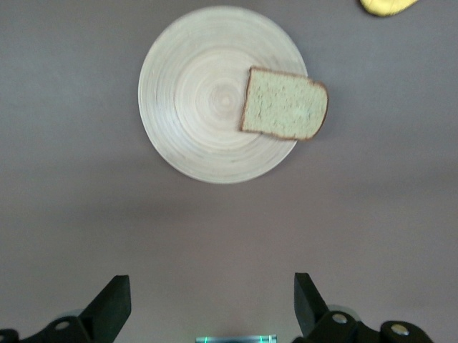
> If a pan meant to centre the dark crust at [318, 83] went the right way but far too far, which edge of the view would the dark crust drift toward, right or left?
left
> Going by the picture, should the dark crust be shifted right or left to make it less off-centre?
left
